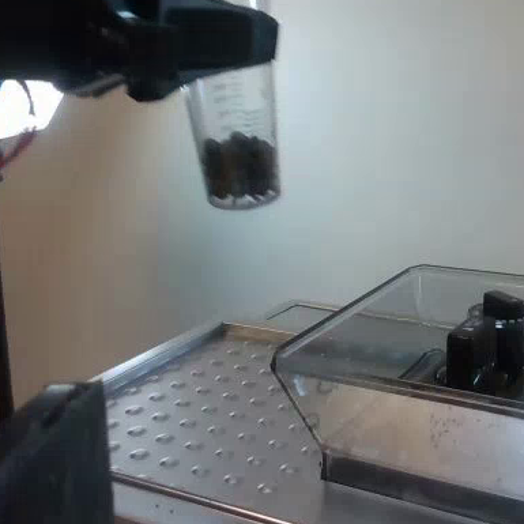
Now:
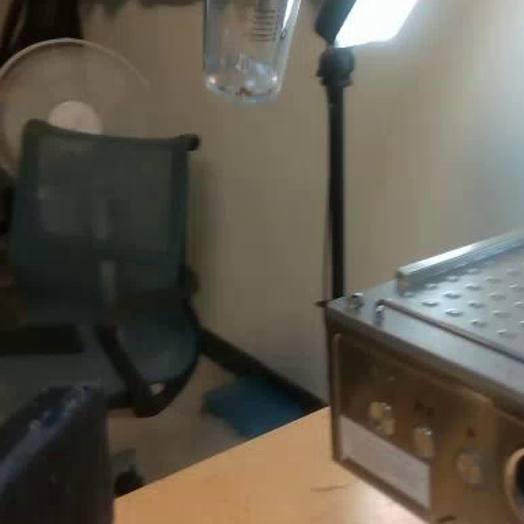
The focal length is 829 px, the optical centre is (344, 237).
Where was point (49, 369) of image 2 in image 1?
out of view
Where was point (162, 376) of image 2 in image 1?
out of view
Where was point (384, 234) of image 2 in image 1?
[58, 336]
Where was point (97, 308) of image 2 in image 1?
out of view
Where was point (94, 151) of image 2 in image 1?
out of view
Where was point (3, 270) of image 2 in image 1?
out of view
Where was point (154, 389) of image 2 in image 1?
out of view
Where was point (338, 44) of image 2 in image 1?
out of view
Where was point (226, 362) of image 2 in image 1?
out of view
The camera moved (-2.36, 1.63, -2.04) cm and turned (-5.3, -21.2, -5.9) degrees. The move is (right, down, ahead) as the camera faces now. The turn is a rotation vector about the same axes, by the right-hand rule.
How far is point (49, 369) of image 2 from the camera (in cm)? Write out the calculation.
In image 1: out of view, so can't triangulate
Depth ~ 161.1 cm
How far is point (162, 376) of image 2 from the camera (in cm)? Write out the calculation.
In image 1: out of view, so can't triangulate
Depth ~ 165.0 cm
